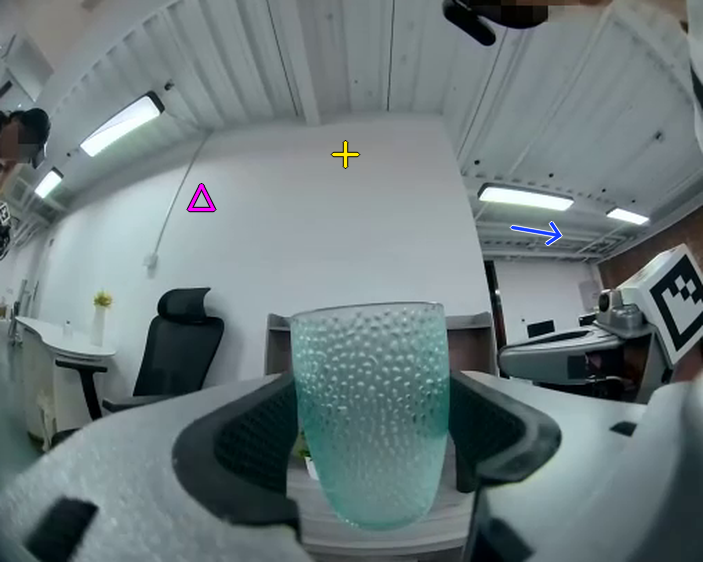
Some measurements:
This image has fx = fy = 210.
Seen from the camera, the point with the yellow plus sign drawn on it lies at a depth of 1.192 meters.
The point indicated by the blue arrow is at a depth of 2.433 meters.
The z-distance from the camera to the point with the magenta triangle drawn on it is 1.194 meters.
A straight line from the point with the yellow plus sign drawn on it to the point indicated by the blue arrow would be 3.664 meters long.
